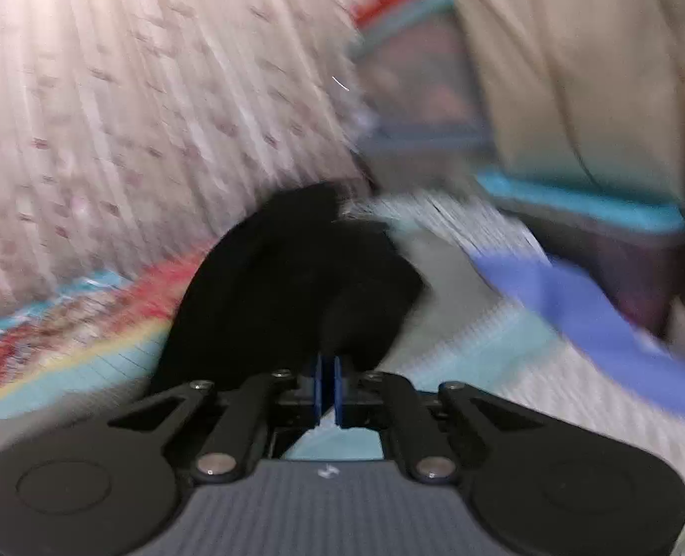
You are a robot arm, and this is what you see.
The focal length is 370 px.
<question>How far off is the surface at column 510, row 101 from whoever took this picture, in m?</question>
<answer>0.41 meters</answer>
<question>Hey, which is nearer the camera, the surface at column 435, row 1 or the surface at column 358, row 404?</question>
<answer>The surface at column 358, row 404</answer>
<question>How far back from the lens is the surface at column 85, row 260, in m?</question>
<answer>1.02 meters</answer>
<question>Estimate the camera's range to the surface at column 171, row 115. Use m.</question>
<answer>0.98 meters</answer>
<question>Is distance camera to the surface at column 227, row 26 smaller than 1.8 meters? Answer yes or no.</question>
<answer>Yes</answer>
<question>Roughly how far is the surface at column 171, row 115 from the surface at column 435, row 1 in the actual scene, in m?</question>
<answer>0.85 meters</answer>
